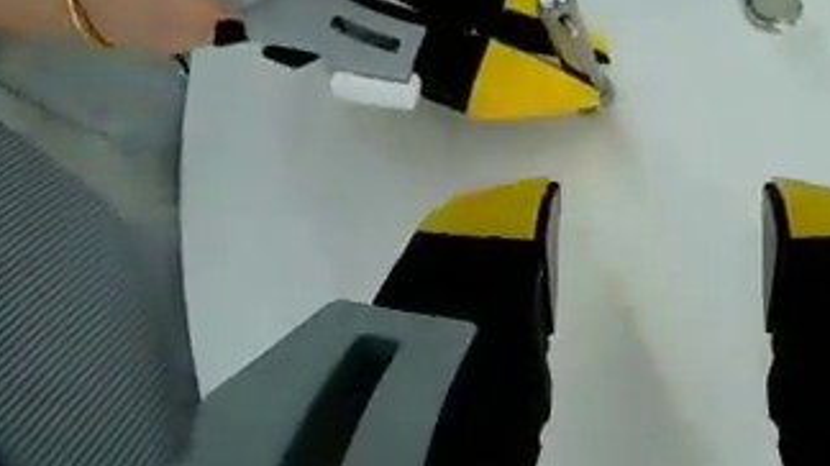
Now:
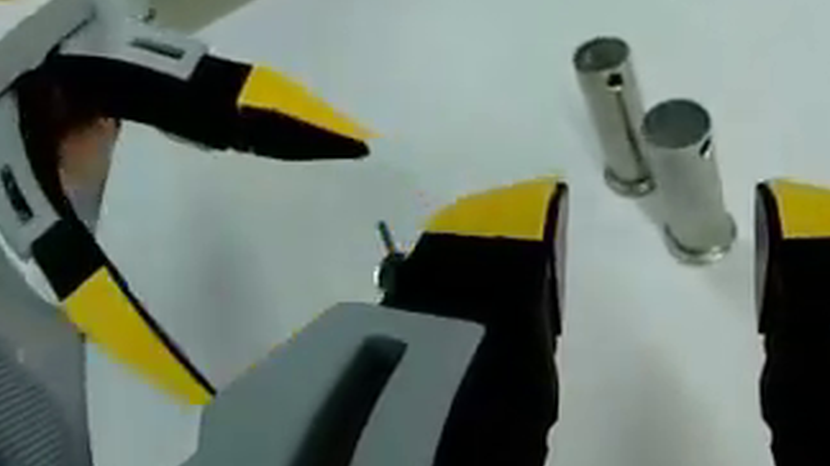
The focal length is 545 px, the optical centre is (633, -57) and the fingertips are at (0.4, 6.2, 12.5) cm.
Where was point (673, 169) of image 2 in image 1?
out of view
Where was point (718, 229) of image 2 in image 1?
[790, 4]
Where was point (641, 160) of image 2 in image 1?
out of view
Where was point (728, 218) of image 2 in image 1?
[796, 2]
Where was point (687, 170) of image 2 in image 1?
out of view
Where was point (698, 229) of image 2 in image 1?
[775, 1]
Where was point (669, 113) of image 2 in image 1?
out of view
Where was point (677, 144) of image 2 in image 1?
out of view
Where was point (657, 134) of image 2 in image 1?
out of view
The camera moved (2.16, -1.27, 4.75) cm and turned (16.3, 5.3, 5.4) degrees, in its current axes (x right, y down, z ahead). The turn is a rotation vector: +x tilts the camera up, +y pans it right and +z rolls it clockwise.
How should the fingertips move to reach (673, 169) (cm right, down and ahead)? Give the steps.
In image 1: out of view, so can't triangulate
Depth by eye ≈ 13.9 cm
Right of the camera ≈ 1.1 cm
Down from the camera ≈ 6.1 cm
Offset = (right, down, depth) − fingertips = (1.1, 6.1, 13.9) − (0.4, 6.2, 12.5) = (0.7, -0.1, 1.4) cm
Between the fingers? maybe
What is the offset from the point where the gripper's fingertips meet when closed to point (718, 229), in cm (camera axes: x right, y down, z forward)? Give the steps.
In image 1: (790, 4)
Lens distortion: too large to triangulate
Depth by eye ≈ 15.8 cm
Right of the camera ≈ 2.8 cm
Down from the camera ≈ 9.3 cm
Offset = (right, down, depth) − fingertips = (2.8, 9.3, 15.8) − (0.4, 6.2, 12.5) = (2.4, 3.1, 3.3) cm
Between the fingers? no
